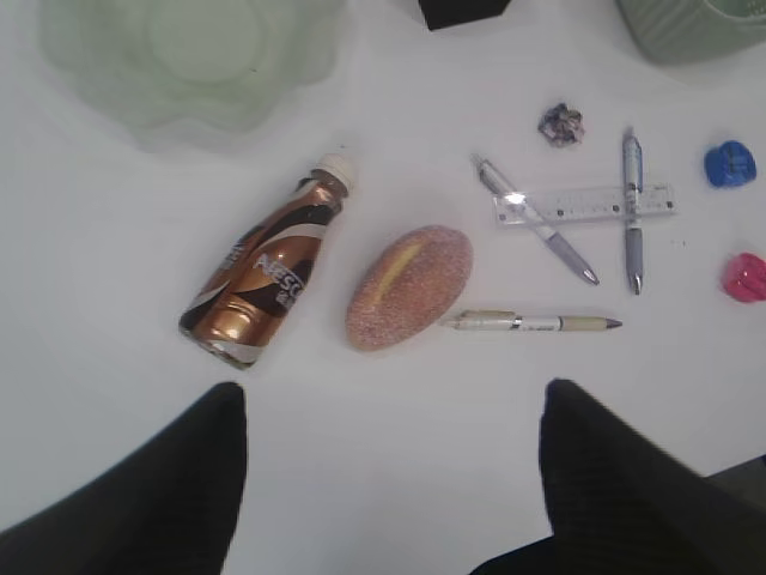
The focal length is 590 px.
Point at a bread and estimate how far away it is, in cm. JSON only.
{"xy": [419, 276], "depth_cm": 39.7}
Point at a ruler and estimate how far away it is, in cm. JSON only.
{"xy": [587, 204], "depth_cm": 49.2}
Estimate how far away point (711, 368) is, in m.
0.489
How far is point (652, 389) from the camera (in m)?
0.477
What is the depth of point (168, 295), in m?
0.426
